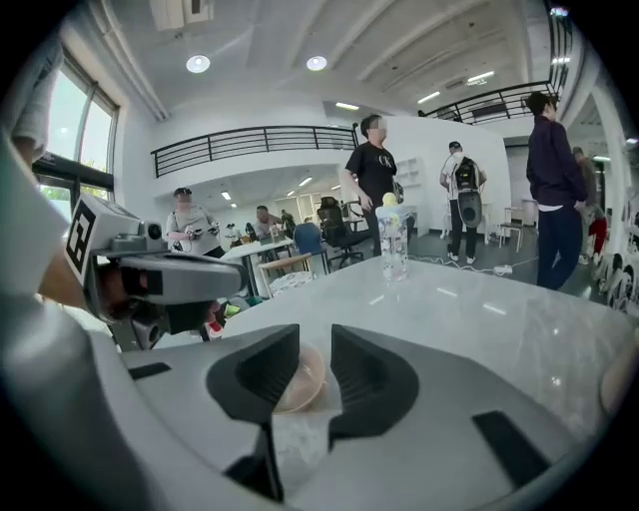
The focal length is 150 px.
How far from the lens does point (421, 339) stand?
20.9 centimetres

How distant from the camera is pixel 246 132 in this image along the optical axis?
125.69 inches

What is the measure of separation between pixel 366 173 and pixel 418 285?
4.179 ft

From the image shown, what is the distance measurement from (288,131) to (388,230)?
4.86 meters

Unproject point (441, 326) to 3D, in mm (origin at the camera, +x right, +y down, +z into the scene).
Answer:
(232, 142, 217)

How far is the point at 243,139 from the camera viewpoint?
3.21 meters

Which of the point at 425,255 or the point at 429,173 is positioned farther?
the point at 429,173

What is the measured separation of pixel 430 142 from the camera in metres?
2.49

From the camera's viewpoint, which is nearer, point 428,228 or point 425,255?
point 425,255

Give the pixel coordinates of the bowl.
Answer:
(301, 380)

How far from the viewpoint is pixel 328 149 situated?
4104mm

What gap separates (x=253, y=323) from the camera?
0.35 meters

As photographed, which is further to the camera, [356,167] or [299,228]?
[299,228]

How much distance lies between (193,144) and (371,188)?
448.8 centimetres

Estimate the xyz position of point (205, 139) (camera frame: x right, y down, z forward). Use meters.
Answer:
(-2.897, -2.895, 2.789)

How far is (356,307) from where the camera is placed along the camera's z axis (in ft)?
1.12

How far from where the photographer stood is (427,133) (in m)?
2.45

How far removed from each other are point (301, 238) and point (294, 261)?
4.292 ft
